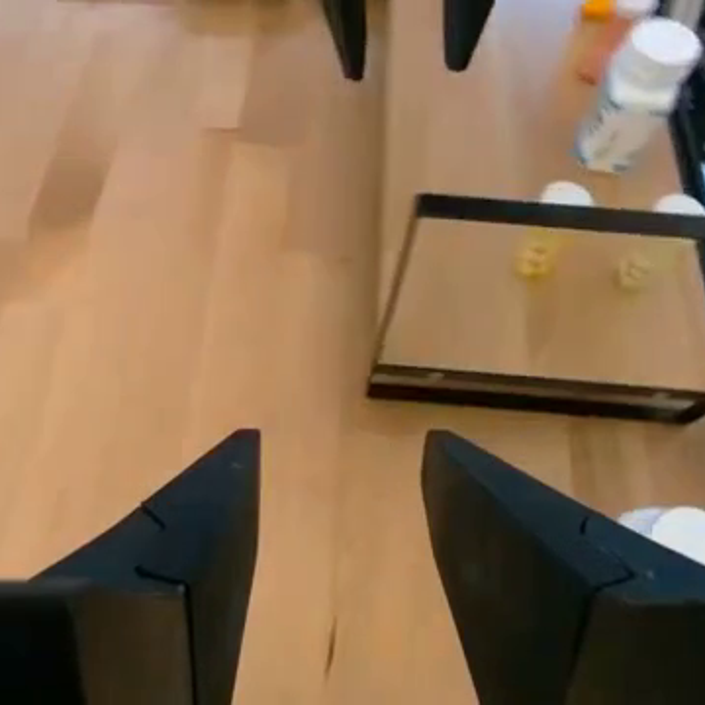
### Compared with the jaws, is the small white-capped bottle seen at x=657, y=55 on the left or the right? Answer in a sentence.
With respect to the fingers, the small white-capped bottle seen at x=657, y=55 is located on the right.

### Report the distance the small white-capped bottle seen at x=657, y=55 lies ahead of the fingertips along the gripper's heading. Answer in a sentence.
Moving straight along its axis, the tool tip reaches the level of the small white-capped bottle seen at x=657, y=55 after 296 millimeters.

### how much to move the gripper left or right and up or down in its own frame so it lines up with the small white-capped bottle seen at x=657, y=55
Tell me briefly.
It's 202 millimeters right and 95 millimeters up.

